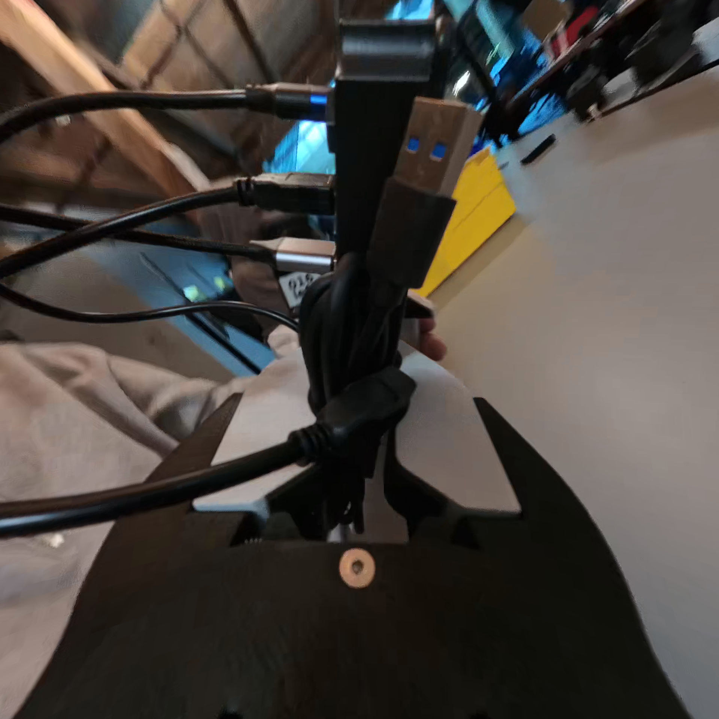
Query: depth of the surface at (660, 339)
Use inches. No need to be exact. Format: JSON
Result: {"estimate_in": 7}
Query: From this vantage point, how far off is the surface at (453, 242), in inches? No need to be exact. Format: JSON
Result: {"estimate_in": 18}
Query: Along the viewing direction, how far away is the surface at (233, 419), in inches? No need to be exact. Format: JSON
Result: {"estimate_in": 3}
